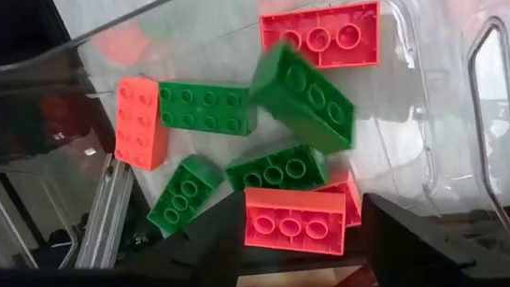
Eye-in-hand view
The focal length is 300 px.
Q1. If the red block located at <332, 33> were slid straight up to the top edge of the photo, would it still be in the right half?
A1. yes

Q2. To guide a person at the camera from the red block located at <332, 33> to the long green brick located at <197, 178>, do I say go right or left?
A2. left

Q3. Using top-left origin pixel coordinates, which of the red block located at <332, 33> or the orange-red block located at <141, 131> has the maximum vertical coordinate?
A3. the orange-red block

